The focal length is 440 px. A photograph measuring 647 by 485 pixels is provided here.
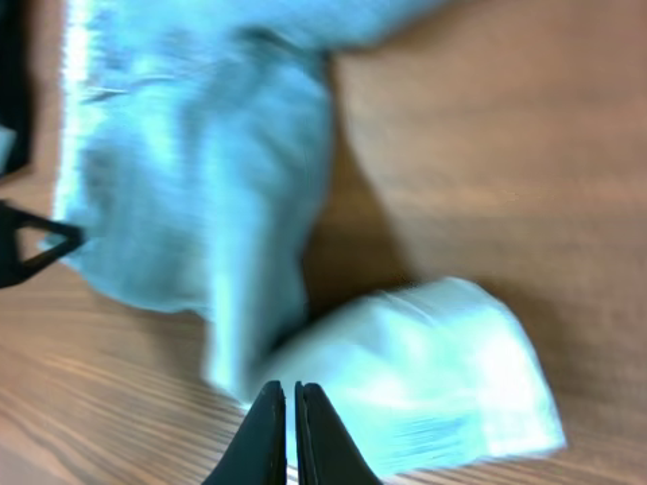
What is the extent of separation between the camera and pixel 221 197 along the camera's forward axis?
0.836 ft

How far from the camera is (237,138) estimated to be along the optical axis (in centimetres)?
26.2

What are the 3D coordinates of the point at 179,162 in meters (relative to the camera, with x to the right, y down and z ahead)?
(-0.106, -0.059, 0.317)

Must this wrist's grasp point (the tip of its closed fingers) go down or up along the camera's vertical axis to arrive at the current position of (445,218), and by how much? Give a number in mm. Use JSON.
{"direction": "up", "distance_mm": 47}

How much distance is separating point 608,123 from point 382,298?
5.13 inches

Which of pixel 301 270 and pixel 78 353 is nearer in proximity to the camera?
pixel 301 270

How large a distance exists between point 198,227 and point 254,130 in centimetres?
9.6

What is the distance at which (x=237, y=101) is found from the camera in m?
0.274

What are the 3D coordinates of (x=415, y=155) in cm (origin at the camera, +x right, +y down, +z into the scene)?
(5.0, -4.8, 24.4)

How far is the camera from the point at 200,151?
30.9 cm

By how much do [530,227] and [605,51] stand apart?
0.272 feet

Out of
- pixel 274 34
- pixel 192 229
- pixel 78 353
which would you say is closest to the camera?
pixel 274 34

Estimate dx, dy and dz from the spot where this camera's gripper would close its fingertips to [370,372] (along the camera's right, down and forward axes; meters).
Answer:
(0.028, 0.030, 0.123)

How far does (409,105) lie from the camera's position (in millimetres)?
244

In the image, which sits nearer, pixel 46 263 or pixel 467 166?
pixel 467 166

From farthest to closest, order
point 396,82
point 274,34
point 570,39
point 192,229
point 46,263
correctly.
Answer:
point 46,263 → point 192,229 → point 274,34 → point 396,82 → point 570,39

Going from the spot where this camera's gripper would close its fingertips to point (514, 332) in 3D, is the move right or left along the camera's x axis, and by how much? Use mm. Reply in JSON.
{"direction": "right", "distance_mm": 89}

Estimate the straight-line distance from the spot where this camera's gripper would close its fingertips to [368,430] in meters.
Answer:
0.143

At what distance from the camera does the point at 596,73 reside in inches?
7.90

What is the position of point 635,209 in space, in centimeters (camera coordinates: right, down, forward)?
(13.5, -1.4, 19.5)

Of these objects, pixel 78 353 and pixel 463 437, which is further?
pixel 78 353

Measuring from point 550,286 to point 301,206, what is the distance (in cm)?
13.8

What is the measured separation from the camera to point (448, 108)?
234mm

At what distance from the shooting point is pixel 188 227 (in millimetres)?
324

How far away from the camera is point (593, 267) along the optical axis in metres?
0.204

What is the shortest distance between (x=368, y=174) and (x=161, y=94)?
0.573ft

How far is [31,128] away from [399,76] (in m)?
0.409
